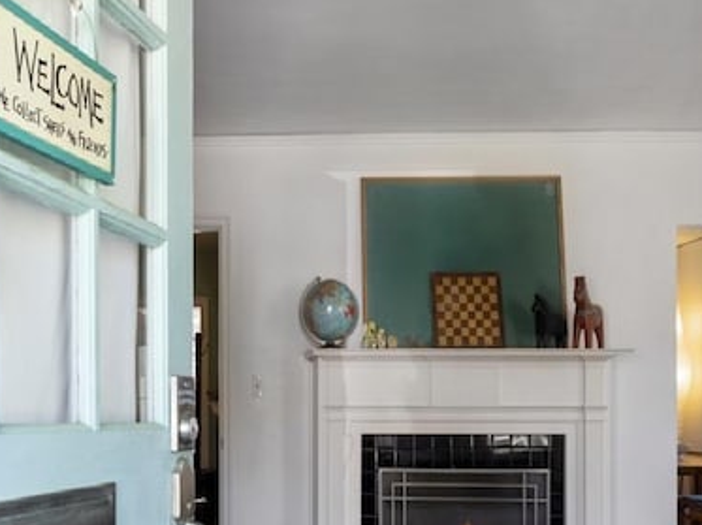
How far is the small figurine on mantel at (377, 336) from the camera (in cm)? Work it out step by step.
Opposite edges: (360, 340), (397, 340)
Physical size ≈ 18.1 cm
Apparent size = 397 - 360 = 37 px
Focal length ≈ 890 px
Depth = focal length × physical size / apparent size = 890 × 18.1 / 37 = 435.4 cm
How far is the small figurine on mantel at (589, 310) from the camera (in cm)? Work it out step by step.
Opposite edges: (583, 275), (581, 347)
Physical size ≈ 35.0 cm
Apparent size = √((583 - 581)² + (347 - 275)²) = 72 px
Depth = focal length × physical size / apparent size = 890 × 35.0 / 72 = 432.6 cm
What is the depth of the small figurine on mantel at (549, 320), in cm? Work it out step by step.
Opposite edges: (541, 293), (548, 348)
Physical size ≈ 27.2 cm
Apparent size = √((548 - 541)² + (348 - 293)²) = 55 px
Depth = focal length × physical size / apparent size = 890 × 27.2 / 55 = 440.1 cm
